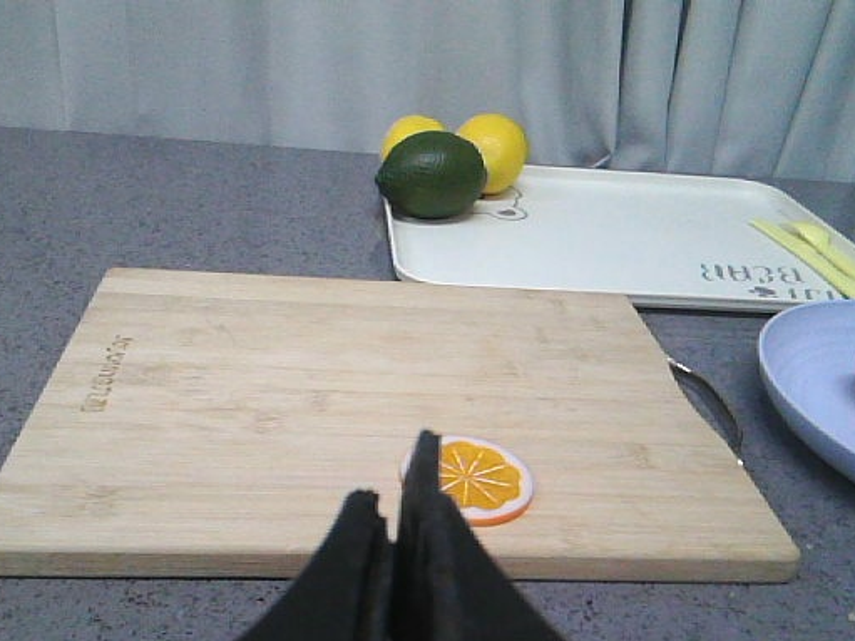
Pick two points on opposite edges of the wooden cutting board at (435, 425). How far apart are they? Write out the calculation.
Actual size ~ 32.5 cm
Opposite edges: (26, 422), (711, 428)
Size in pixels = sqrt((711 - 26)**2 + (428 - 422)**2) = 685 px
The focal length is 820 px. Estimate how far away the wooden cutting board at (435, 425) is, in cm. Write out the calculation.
Distance = focal length * actual size / size in pixels = 820 * 32.5 / 685 = 38.9 cm
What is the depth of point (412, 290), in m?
0.516
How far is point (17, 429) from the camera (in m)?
0.389
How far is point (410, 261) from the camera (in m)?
0.590
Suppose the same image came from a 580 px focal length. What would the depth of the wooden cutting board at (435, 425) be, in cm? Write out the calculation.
Distance = focal length * actual size / size in pixels = 580 * 32.5 / 685 = 27.5 cm
